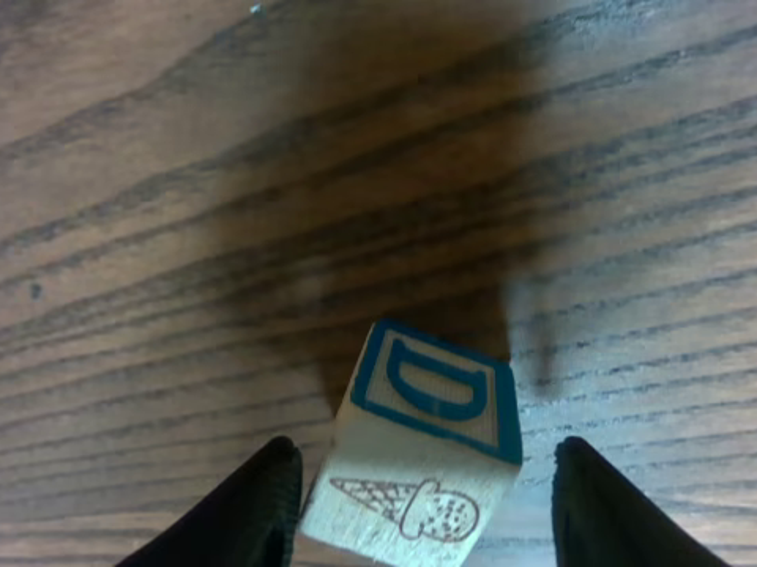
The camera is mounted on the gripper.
If I'm looking through this camera, how far away is the block located at 415,478? Answer in a sentence.
Answer: The block located at 415,478 lies at roughly 7.9 centimeters from the camera.
